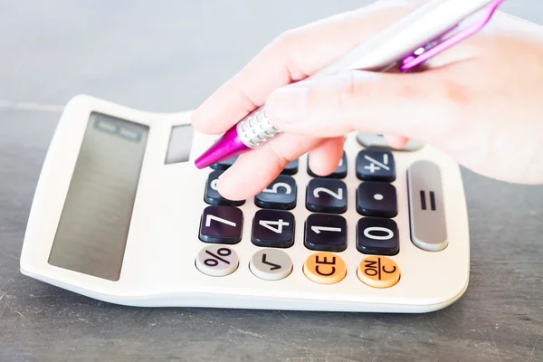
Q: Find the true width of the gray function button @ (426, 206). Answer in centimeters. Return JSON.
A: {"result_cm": 1.1}
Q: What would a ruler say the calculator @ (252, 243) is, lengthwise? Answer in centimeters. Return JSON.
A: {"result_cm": 14.0}
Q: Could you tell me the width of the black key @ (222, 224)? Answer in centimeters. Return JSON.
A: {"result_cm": 1.4}
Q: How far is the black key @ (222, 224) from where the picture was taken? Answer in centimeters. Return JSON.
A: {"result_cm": 34.6}
